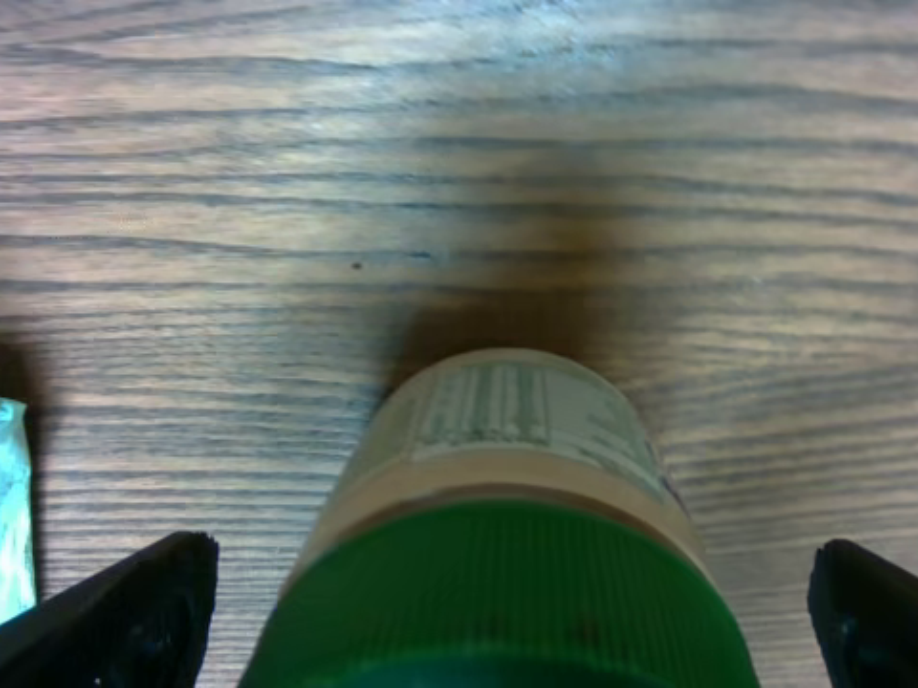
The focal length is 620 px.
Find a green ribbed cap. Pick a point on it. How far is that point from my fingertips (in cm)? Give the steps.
Where the fingertips would meet: pixel (515, 568), depth ≈ 9.5 cm
Green ribbed cap: pixel (490, 593), depth ≈ 6.1 cm
Forward = object depth − fingertip depth = 6.1 − 9.5 = -3.4 cm
Right of the fingertips ≈ -0.2 cm
Down from the fingertips ≈ -1.0 cm
Distance = √(forward² + right² + down²) = √((-3.4)² + (-0.2)² + (-1.0)²) = 3.5 cm
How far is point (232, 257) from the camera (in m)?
0.128
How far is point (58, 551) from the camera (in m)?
0.150
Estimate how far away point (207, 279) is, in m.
0.130
